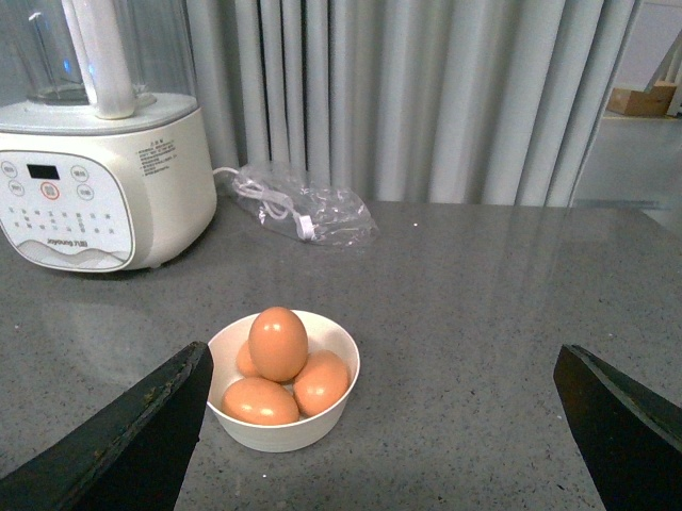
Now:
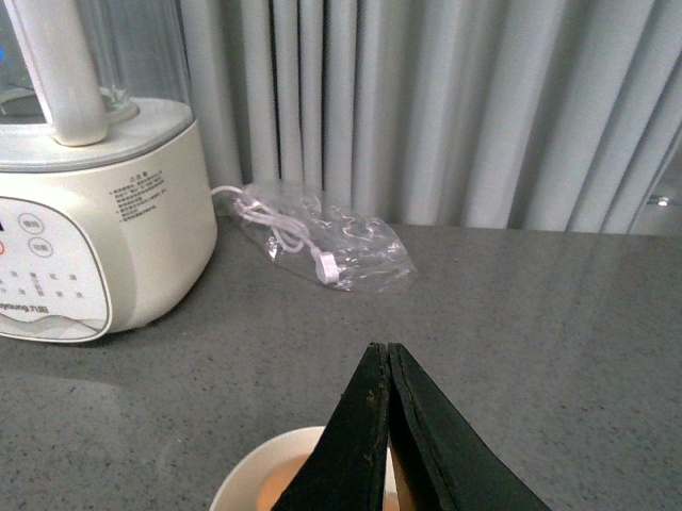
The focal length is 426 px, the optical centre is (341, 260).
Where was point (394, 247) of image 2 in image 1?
[360, 210]
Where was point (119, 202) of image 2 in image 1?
[142, 160]
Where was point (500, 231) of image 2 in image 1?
[456, 205]
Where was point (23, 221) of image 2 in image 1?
[74, 172]
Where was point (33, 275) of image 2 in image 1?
[78, 215]
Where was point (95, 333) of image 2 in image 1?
[121, 263]
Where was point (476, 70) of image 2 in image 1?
[430, 70]
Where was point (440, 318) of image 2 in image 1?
[395, 263]
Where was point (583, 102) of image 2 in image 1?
[518, 94]
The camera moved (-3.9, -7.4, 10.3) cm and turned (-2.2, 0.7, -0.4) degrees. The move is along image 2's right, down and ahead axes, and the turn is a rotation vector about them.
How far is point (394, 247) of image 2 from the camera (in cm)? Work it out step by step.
Match in image 1: (360, 210)
Lens distortion: small
Corrected for the turn = (360, 210) rotated by (2.2, -0.7, 0.4) degrees = (355, 193)
Disparity in y = 193 - 247 = -54 px
Pixels from centre = 193 - 260 = -67 px
Depth = (focal length · move down - pixels from centre · move ahead) / disparity = (426 · (-7.4) - (-67) · 10.3) / (-54) = (-3152.4 - (-690.1)) / (-54) = -2462.3 / (-54) = 45.6 cm
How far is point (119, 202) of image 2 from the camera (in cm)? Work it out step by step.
Match in image 1: (142, 160)
Lens distortion: small
Corrected for the turn = (142, 160) rotated by (2.2, -0.7, 0.4) degrees = (134, 141)
Disparity in y = 141 - 202 = -61 px
Pixels from centre = 141 - 260 = -119 px
Depth = (focal length · move down - pixels from centre · move ahead) / disparity = (426 · (-7.4) - (-119) · 10.3) / (-61) = (-3152.4 - (-1225.7)) / (-61) = -1926.7 / (-61) = 31.6 cm
